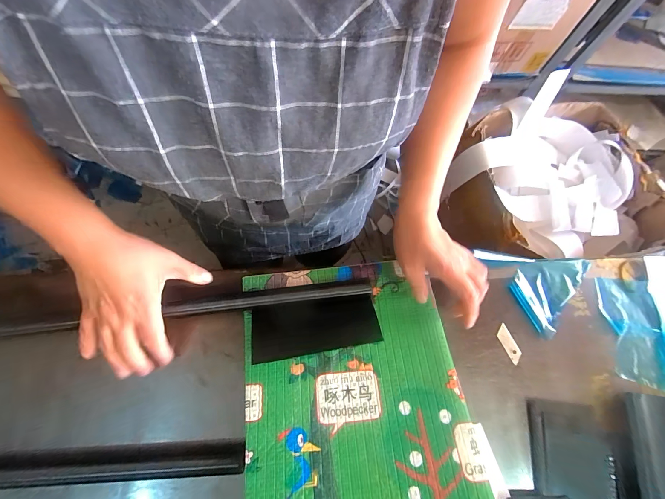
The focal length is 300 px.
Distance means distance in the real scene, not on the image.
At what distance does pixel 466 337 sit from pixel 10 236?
5.160 ft

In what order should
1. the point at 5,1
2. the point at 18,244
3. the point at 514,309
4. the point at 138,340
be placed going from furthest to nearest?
the point at 18,244, the point at 514,309, the point at 138,340, the point at 5,1

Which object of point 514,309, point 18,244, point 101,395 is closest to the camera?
point 101,395

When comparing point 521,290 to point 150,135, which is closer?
point 150,135

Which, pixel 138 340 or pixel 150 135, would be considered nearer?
pixel 150 135

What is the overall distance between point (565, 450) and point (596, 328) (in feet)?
0.579

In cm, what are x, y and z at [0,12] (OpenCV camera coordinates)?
(-14.4, -10.3, 12.8)

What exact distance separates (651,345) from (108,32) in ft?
2.213

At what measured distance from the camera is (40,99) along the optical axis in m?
0.162

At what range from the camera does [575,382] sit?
0.391 meters

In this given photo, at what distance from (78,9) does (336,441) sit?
0.383m

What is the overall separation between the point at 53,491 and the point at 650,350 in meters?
0.769

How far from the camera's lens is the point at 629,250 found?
87.8 centimetres

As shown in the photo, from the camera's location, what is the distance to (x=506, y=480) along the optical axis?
34.8 cm

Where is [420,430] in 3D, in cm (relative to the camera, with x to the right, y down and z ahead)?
(9.7, 20.0, 32.6)

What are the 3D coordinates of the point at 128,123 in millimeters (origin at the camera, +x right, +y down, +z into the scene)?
(-119, -73, 171)

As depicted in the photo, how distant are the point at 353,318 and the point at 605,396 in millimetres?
347

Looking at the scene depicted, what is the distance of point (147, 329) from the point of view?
1.045 feet

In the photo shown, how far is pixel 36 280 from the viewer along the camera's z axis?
1.285 feet

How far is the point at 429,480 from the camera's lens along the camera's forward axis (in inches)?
11.97

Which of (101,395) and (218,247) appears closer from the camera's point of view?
(101,395)

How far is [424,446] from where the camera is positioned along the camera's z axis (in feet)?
1.044

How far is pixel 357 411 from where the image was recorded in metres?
0.333
